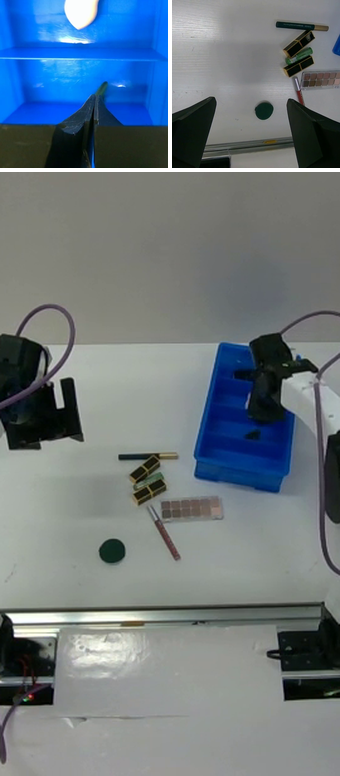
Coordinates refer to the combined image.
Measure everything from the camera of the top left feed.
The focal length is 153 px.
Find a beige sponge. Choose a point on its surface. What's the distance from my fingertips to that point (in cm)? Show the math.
Where the fingertips would meet: at (95, 98), depth ≈ 14.9 cm
Beige sponge: at (81, 4), depth ≈ 15.4 cm
Forward = object depth − fingertip depth = 15.4 − 14.9 = 0.5 cm
Right of the fingertips ≈ -1.5 cm
Down from the fingertips ≈ -9.5 cm
Distance = √(forward² + right² + down²) = √(0.5² + (-1.5)² + (-9.5)²) = 9.6 cm
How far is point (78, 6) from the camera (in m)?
0.155
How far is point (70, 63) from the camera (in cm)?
20.0
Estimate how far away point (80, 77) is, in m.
0.206
